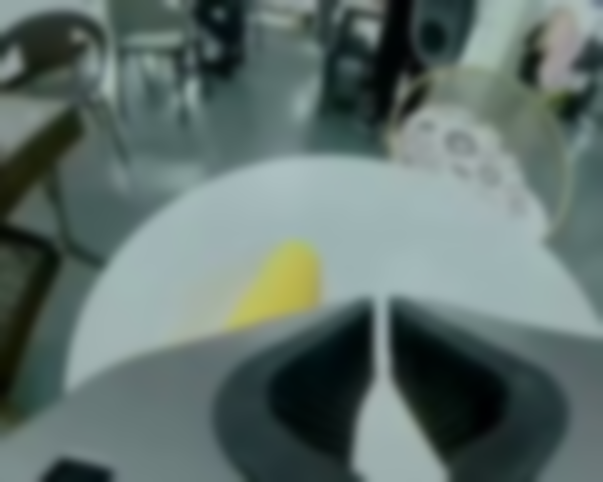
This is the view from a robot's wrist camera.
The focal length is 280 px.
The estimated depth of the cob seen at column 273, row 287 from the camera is 0.7ft.
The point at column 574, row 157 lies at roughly 6.2ft from the camera.
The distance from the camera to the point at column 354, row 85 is 5.9ft.
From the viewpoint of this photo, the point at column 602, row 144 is 7.0ft away.
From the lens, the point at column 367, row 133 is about 5.5ft away.
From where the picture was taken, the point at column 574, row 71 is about 6.9ft away.
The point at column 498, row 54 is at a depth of 11.0ft.
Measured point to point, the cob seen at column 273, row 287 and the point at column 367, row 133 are 5.5ft apart.
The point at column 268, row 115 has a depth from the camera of 5.6ft.
